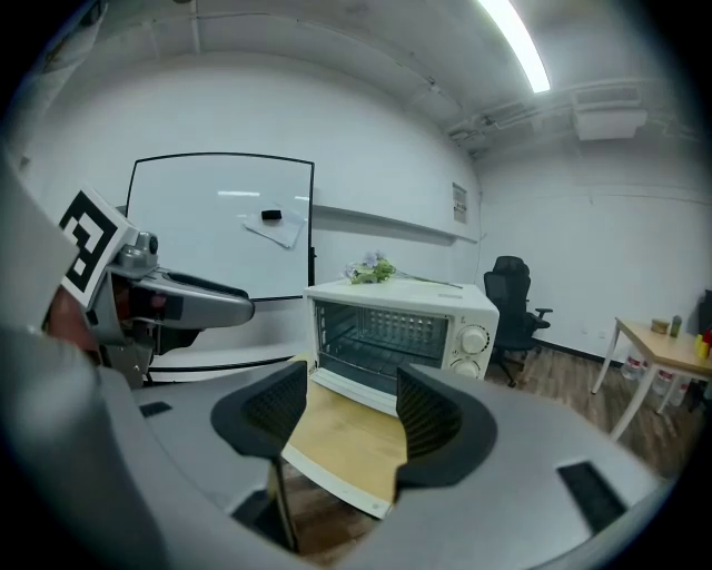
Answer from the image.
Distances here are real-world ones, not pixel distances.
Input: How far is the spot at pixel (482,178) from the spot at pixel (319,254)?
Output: Approx. 3.08 metres
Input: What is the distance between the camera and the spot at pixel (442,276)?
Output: Approx. 2.22 metres
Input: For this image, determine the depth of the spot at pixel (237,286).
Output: Approx. 0.86 metres
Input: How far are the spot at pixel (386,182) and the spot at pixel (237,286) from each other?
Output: Approx. 1.50 metres
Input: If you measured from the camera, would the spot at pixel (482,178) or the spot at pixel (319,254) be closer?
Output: The spot at pixel (319,254)
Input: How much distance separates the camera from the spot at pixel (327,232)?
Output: Approx. 1.39 metres
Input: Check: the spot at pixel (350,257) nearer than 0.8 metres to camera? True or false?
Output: False
